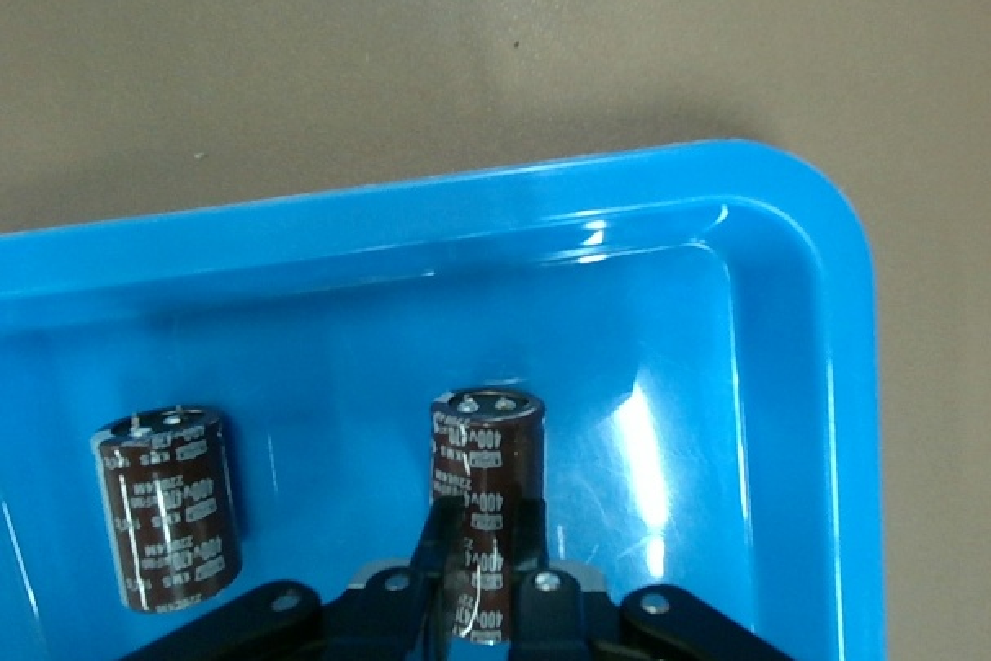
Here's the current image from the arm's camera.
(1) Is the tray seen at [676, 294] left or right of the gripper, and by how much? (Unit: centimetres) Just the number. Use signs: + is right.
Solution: +5.2
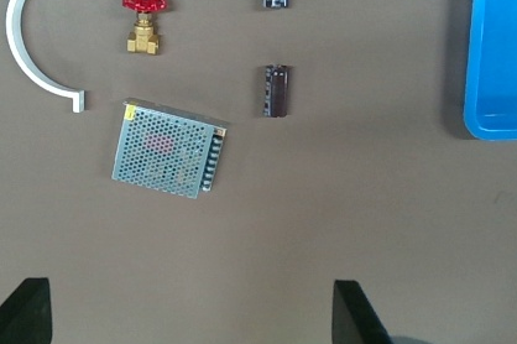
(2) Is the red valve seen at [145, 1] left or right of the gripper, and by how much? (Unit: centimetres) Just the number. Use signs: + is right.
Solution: -7.7
